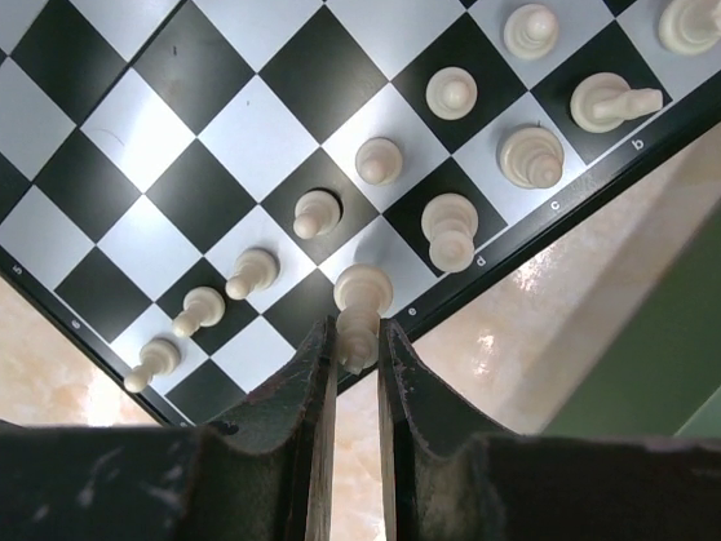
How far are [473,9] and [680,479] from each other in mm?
153

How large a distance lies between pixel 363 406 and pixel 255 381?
50 millimetres

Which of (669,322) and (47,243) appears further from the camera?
(47,243)

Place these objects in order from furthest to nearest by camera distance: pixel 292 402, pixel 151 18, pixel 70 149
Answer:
1. pixel 70 149
2. pixel 151 18
3. pixel 292 402

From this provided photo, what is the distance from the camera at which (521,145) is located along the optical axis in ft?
0.510

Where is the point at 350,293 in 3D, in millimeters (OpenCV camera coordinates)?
(-3, 7, 164)

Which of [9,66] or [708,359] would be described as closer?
[708,359]

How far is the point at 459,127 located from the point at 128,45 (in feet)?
0.376

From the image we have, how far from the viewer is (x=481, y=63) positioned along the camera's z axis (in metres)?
0.157

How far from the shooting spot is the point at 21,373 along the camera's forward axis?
250 mm

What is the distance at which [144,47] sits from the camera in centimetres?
17.0

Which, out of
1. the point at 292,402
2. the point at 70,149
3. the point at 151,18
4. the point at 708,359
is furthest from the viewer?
the point at 70,149

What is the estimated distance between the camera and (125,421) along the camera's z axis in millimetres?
251

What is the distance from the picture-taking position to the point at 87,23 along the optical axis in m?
0.170

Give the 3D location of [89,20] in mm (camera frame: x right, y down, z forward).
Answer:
(-91, -84, 169)

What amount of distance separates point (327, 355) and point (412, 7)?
112 millimetres

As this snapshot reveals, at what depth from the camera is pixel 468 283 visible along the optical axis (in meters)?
0.184

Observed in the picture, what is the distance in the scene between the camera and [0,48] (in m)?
0.177

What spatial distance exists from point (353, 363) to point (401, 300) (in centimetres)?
5.1

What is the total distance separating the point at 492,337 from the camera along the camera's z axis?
20.8 cm

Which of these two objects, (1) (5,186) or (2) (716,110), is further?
(1) (5,186)

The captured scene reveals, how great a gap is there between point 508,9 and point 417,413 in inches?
5.09

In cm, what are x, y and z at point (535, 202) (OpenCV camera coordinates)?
(6.0, -2.3, 17.0)
